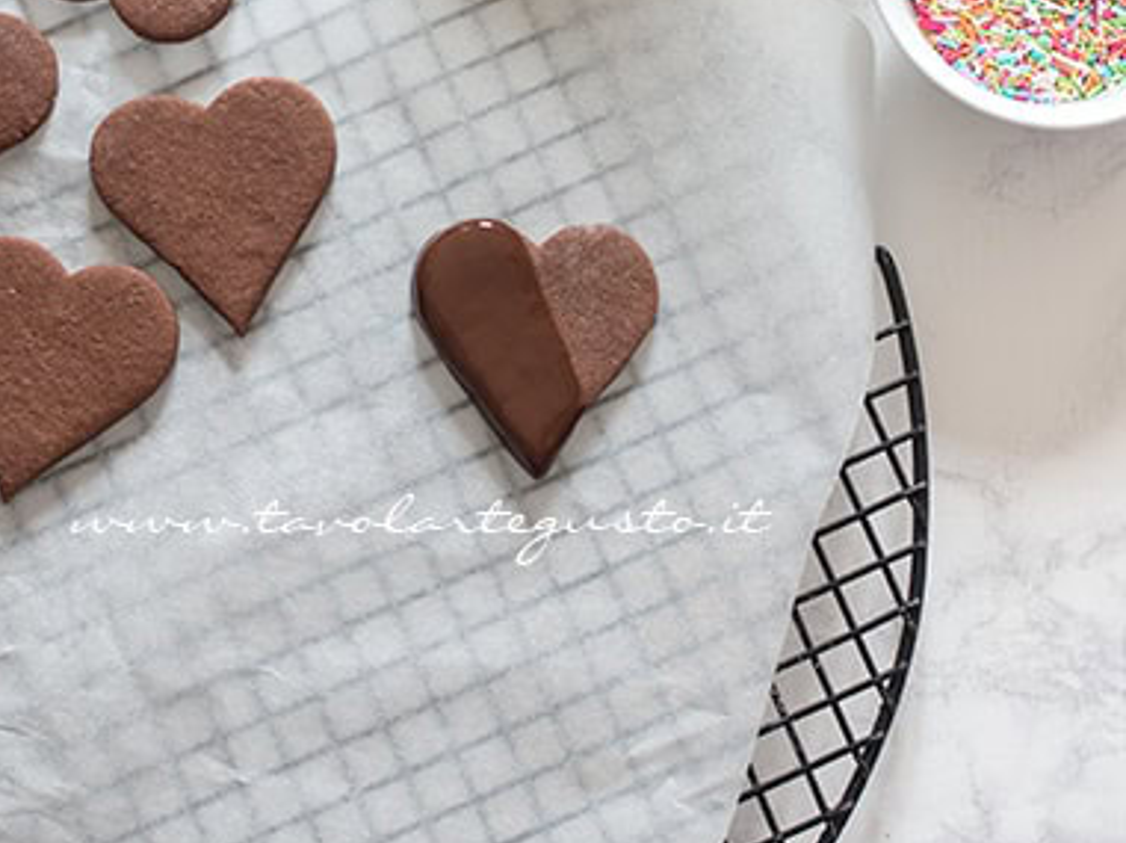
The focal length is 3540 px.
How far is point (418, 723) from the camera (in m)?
0.876
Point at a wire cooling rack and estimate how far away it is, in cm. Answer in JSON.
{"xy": [826, 672], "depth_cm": 90.3}
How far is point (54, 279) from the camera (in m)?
0.883
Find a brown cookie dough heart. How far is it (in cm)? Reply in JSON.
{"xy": [536, 323], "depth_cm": 88.0}
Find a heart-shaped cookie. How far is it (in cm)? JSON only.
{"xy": [48, 350], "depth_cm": 88.1}
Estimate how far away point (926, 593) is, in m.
0.909
